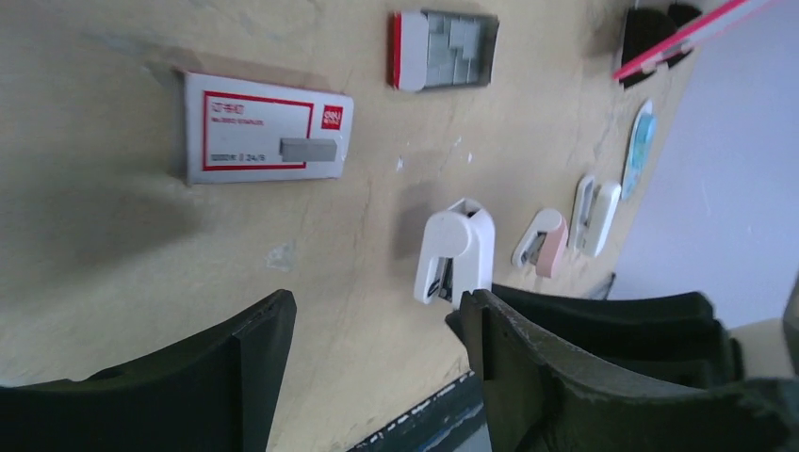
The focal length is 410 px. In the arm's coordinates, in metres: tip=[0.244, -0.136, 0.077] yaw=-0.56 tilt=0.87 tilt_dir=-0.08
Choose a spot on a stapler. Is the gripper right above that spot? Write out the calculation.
Stapler: at (456, 258)
Where the gripper would land: (280, 235)
Offset right in the picture ~ 0.070 m
Offset up in the picture ~ -0.021 m
Picture right, in the arm's axes = (cos(yaw), sin(yaw)) = (cos(-0.56), sin(-0.56)) = (0.847, -0.531)
Picture up, in the arm's axes = (-sin(yaw), cos(yaw)) = (0.531, 0.847)
Move = offset right * picture right + offset up * picture up = 0.070 * (0.847, -0.531) + (-0.021) * (0.531, 0.847) = (0.048, -0.055) m
Goal = tip + move = (0.244, -0.136) + (0.048, -0.055) = (0.292, -0.191) m
Distance to move = sqrt(0.048**2 + (-0.055)**2) = 0.073 m
Lined up (within 0.02 m)? 0.073 >= 0.02, so no
